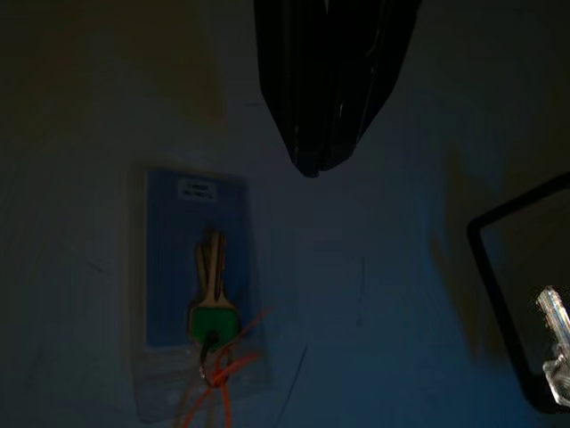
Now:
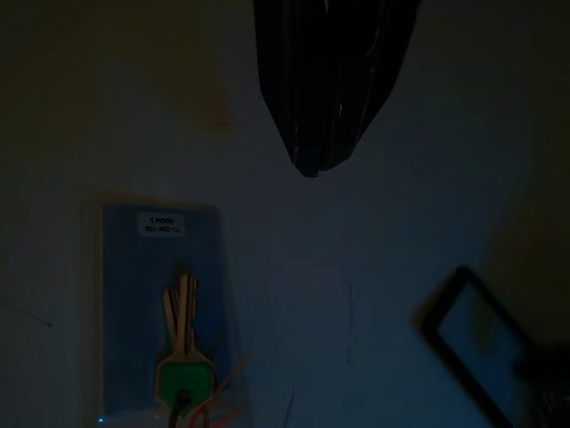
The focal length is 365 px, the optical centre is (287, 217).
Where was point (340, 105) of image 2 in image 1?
on the gripper
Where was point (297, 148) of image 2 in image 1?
on the gripper
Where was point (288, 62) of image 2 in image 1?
on the gripper
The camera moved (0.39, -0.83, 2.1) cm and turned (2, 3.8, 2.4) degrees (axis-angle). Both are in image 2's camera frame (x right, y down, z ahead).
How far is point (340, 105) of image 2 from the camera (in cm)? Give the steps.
Same point in image 1: it moves with the camera, so can't triangulate
Depth: about 7.4 cm
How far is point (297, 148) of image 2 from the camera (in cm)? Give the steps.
Same point in image 1: it moves with the camera, so can't triangulate
Depth: about 8.8 cm
